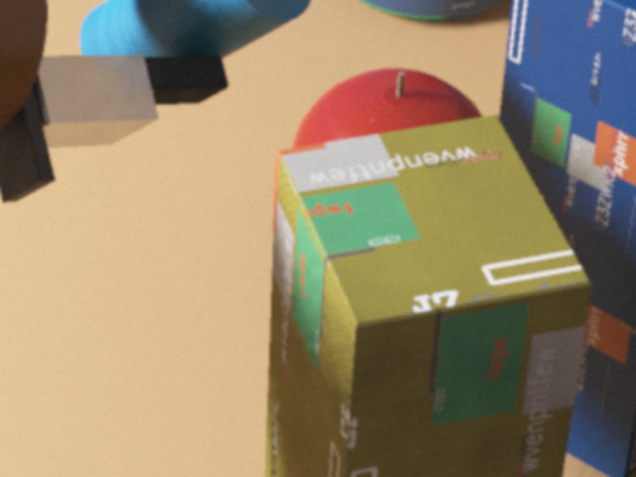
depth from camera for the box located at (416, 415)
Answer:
69.2 cm
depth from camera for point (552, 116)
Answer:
81.1 cm
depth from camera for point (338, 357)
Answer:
68.5 cm
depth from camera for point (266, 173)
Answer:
100.7 cm
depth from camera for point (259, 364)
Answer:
92.4 cm
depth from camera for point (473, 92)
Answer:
105.1 cm
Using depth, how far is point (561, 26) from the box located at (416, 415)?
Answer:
15.8 cm
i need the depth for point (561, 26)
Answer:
78.8 cm
